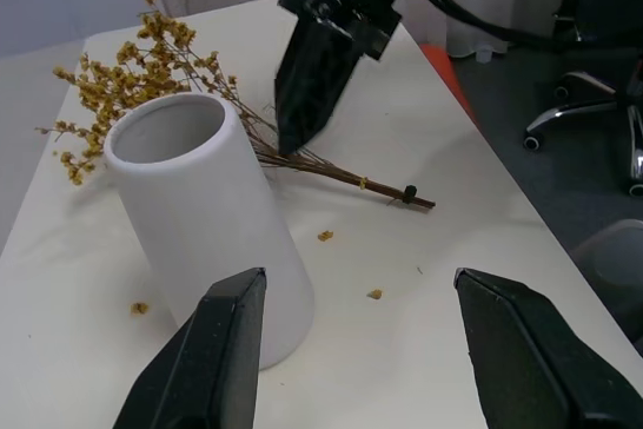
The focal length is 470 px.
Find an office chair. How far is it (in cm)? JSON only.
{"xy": [637, 143], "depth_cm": 127.1}
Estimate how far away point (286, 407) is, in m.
0.230
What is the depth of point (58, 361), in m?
0.270
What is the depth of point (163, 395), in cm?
6.3
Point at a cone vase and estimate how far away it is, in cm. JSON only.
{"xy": [203, 202], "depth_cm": 17.6}
